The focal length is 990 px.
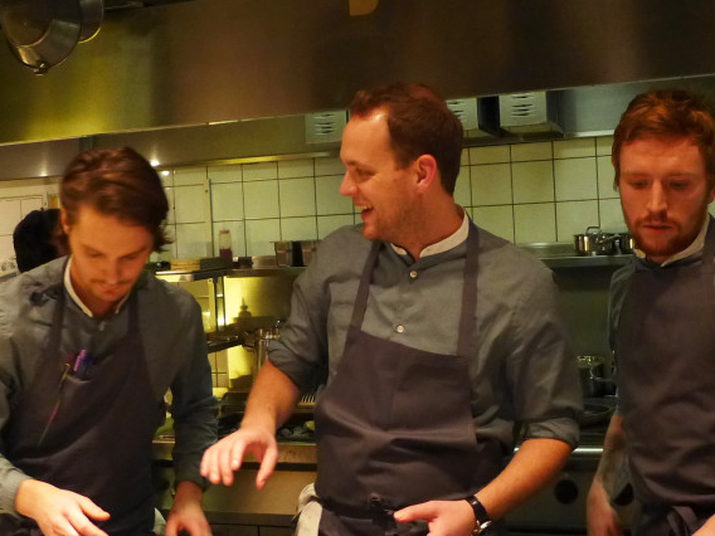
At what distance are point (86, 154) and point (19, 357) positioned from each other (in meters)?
0.44

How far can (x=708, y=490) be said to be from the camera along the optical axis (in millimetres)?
1856

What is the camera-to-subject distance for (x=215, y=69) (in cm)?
354

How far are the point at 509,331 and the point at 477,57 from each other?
1489 mm

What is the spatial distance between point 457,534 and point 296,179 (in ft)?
10.5

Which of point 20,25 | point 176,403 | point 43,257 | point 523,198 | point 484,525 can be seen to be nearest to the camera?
point 484,525

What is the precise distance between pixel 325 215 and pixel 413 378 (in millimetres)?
2846

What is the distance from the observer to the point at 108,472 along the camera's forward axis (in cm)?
211

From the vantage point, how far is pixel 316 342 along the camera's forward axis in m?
2.16

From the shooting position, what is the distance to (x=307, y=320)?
2163 millimetres

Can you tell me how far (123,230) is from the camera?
196cm

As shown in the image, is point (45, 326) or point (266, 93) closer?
point (45, 326)

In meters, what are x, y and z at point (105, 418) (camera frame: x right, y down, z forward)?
(-0.54, 0.32, 2.10)

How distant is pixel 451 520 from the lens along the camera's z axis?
5.55ft

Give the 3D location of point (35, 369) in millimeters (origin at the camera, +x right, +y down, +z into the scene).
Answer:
(-666, 210, 2055)

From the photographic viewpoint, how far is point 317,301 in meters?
2.16

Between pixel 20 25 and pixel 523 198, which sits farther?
pixel 523 198

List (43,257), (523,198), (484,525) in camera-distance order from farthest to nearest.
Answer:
(523,198)
(43,257)
(484,525)

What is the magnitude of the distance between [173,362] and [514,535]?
5.31 ft

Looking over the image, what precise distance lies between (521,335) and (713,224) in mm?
436

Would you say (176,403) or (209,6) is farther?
(209,6)

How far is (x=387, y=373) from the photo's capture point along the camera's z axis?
1.94 metres

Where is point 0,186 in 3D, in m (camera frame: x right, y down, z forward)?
(-1.87, -0.42, 5.22)
